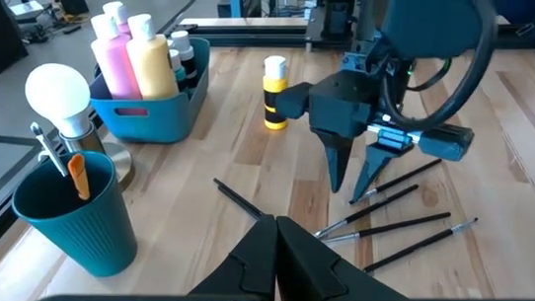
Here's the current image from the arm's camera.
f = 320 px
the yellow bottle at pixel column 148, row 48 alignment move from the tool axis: 130 millimeters to the left; 73 millimeters up
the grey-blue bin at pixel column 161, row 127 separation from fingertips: 364 millimeters
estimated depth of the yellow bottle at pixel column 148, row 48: 381 millimeters
